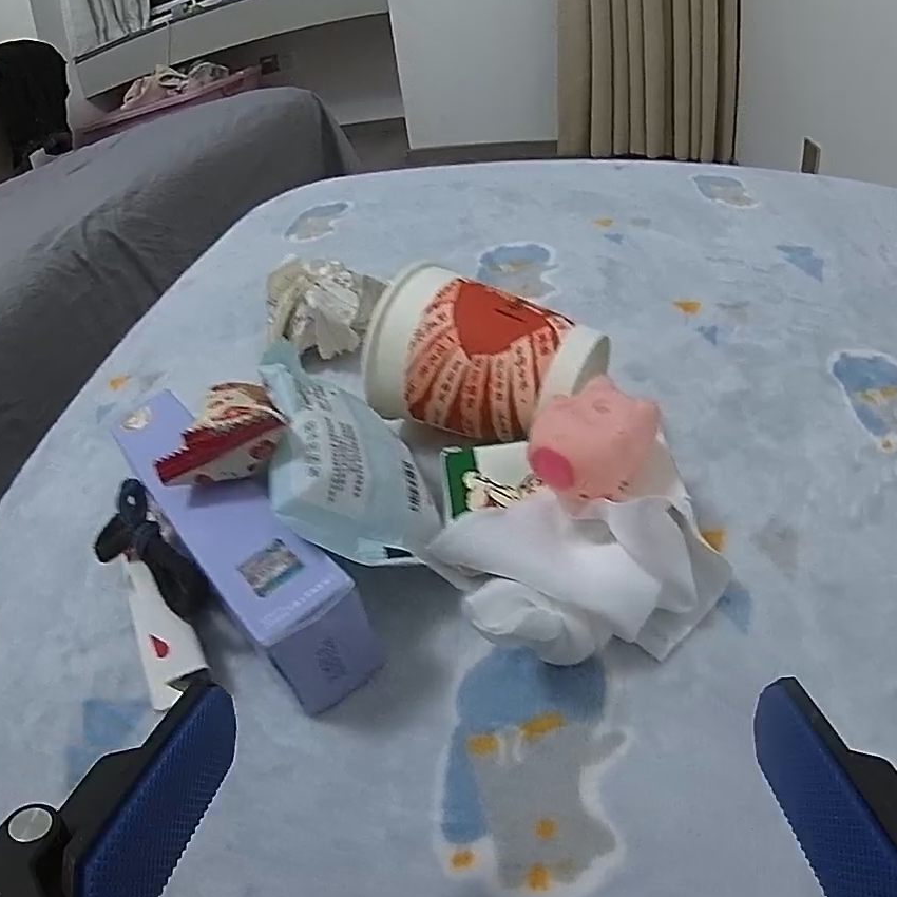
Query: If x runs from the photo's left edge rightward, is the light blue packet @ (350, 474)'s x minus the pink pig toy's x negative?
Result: yes
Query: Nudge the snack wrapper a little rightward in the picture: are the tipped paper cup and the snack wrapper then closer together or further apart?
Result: closer together
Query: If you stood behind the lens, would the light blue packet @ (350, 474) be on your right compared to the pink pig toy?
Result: no
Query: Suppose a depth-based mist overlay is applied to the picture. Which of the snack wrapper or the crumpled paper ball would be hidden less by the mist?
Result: the snack wrapper
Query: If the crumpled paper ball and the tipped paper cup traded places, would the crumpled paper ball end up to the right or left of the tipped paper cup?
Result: right
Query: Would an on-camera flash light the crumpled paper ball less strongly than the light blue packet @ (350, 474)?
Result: yes
